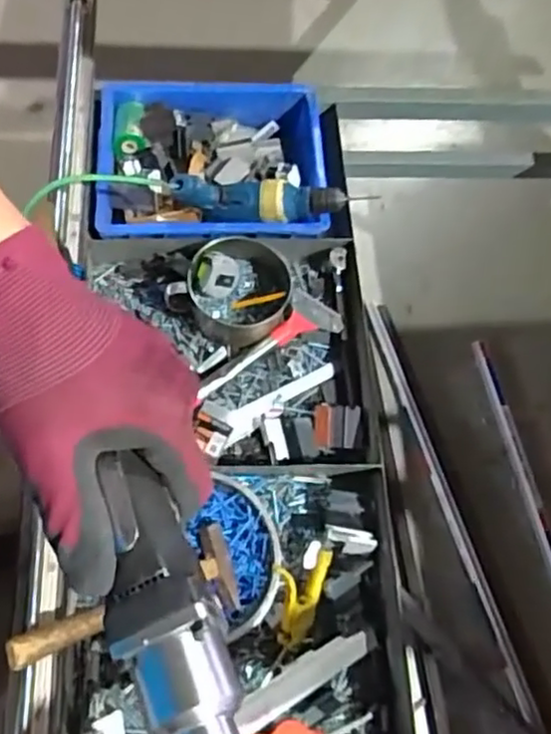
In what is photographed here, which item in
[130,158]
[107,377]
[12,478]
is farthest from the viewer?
[12,478]

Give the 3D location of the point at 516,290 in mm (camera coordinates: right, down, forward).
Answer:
(578, -197, 1702)

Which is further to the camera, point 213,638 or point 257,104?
point 257,104

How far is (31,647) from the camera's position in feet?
2.049

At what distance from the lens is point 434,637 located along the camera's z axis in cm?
142.9

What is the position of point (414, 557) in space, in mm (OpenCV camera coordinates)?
(273, 381, 1446)

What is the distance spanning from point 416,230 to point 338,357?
83.2 cm

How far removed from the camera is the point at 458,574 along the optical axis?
146.4 cm

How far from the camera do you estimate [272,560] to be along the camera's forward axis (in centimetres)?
87.0

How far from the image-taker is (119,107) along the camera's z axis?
100.8cm

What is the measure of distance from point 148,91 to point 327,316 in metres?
0.453

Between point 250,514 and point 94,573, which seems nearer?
point 94,573

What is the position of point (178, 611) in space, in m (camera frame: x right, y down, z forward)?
(-0.042, 0.101, 0.284)

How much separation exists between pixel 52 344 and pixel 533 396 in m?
1.547

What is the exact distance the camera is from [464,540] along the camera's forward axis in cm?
151.3

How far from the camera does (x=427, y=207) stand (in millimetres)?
1710

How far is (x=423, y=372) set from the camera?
1.596 metres

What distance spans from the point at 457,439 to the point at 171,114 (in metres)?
1.024

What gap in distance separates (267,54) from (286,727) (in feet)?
5.396

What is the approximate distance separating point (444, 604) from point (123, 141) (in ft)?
3.631

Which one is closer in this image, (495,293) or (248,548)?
(248,548)

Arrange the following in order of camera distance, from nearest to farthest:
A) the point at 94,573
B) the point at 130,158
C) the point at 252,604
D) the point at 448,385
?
the point at 94,573
the point at 252,604
the point at 130,158
the point at 448,385

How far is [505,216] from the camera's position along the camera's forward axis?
168.7 centimetres
